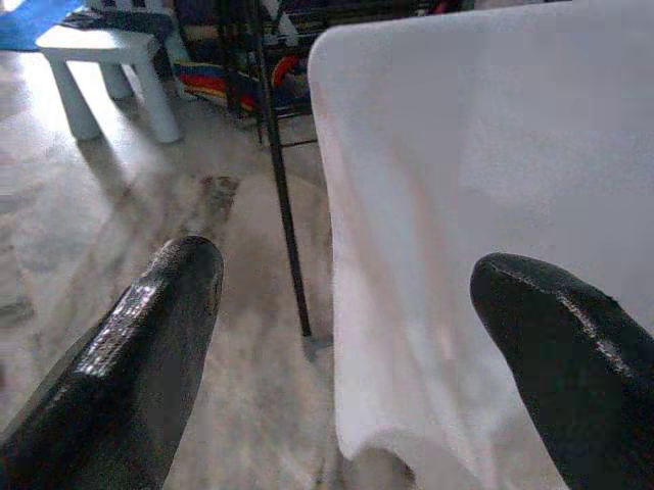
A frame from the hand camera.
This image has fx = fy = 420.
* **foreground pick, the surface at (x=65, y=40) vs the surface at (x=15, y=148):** the surface at (x=65, y=40)
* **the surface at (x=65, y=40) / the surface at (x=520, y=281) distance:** 125.5 centimetres
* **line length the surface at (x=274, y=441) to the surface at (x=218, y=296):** 65.8 centimetres
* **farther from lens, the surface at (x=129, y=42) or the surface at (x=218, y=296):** the surface at (x=129, y=42)
